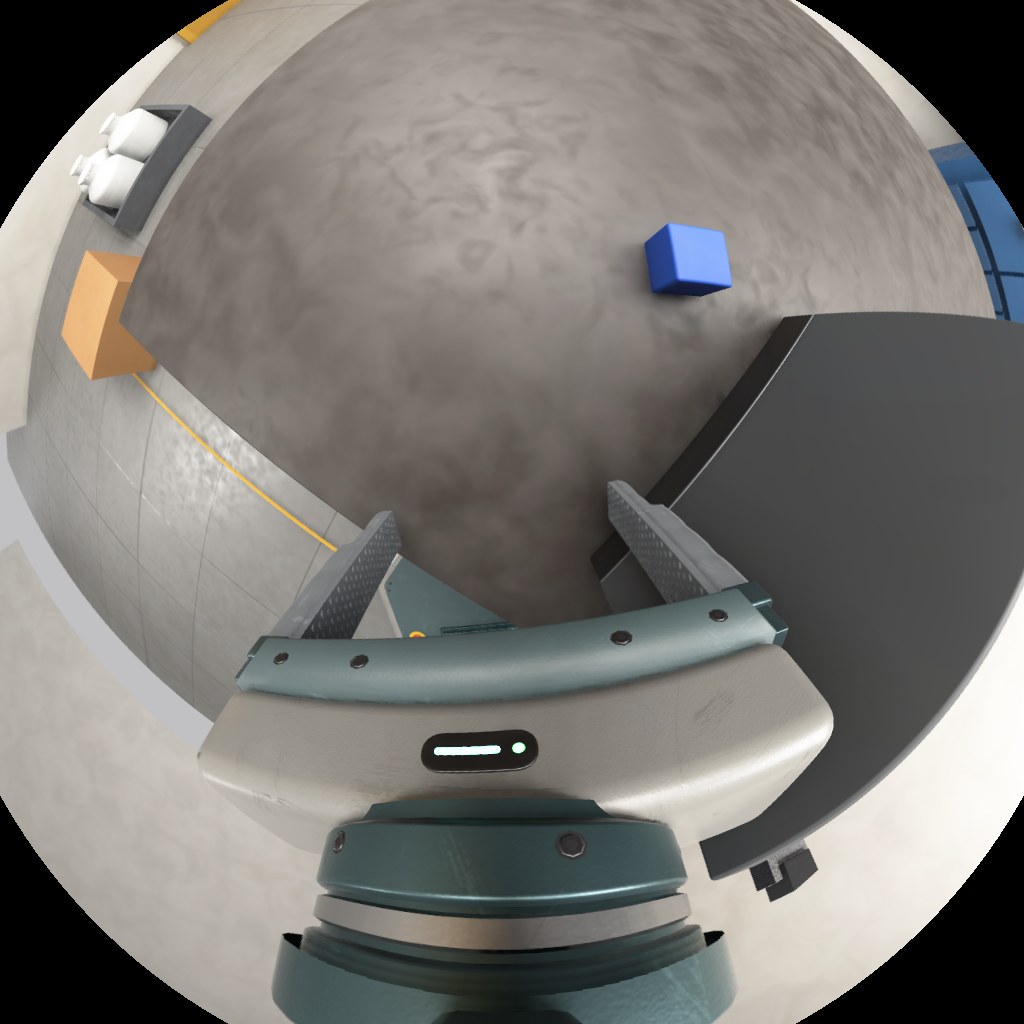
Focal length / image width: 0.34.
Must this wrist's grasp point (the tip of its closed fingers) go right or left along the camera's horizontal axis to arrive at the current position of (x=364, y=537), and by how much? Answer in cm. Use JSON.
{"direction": "left", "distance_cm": 6.8}

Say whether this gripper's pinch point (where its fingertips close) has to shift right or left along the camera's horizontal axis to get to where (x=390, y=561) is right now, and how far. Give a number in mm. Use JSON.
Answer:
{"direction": "left", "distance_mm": 62}

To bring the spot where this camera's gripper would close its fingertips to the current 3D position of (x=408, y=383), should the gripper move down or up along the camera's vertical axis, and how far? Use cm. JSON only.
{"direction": "up", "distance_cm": 7.9}

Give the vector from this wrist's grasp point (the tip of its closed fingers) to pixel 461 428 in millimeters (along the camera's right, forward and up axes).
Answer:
(-24, 1, 52)

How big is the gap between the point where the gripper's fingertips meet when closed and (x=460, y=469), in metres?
0.040

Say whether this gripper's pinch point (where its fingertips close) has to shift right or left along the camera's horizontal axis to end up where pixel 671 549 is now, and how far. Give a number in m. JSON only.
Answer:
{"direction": "right", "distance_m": 0.065}

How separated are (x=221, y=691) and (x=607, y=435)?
2.580 metres

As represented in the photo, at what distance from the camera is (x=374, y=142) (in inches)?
5.09

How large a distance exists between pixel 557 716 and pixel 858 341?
0.731 ft

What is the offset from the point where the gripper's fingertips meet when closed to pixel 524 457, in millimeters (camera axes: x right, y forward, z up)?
(14, 9, 35)

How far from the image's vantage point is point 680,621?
70 millimetres

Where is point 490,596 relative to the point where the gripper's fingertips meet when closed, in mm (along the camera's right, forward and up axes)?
(-9, 47, -61)

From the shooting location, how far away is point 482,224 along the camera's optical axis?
16.2 centimetres

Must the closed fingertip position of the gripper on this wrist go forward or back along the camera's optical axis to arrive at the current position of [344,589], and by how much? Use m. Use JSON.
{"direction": "back", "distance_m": 0.076}

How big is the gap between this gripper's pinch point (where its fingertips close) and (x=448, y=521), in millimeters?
43

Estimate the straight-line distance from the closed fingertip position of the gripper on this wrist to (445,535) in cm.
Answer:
5.0

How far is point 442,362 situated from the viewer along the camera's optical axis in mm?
194

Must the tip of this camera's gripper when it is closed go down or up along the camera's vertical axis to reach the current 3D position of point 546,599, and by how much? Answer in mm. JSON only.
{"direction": "down", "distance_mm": 64}

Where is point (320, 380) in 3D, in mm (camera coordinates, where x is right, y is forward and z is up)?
(-124, 194, 85)

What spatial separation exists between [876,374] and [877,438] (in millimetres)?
42
